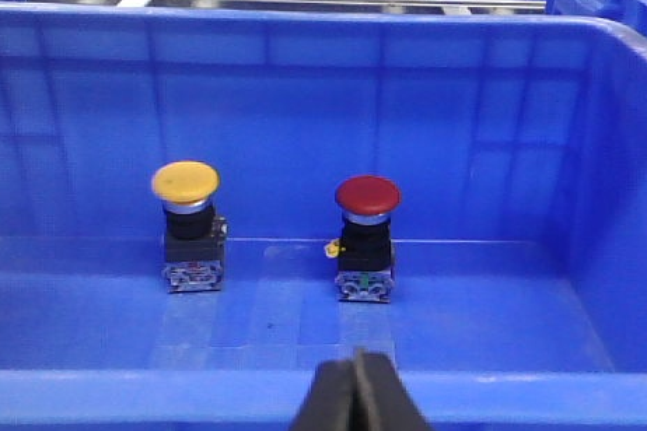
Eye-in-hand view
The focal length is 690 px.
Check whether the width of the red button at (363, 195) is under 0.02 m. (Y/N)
N

